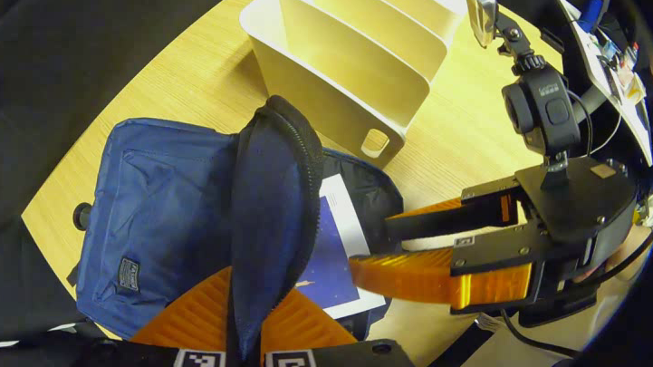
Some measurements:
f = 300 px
How do the blue schoolbag near <162, 223> and the wooden table near <199, 77> compare, which is closer to the camera?
=> The blue schoolbag.
Tell me how far into the scene the cream bookshelf near <358, 46> sits, measured from the camera.
=> 0.322 m.
Between the spot at pixel <275, 310> and the spot at pixel <367, 111>, which is nearer the lens?
=> The spot at pixel <275, 310>.
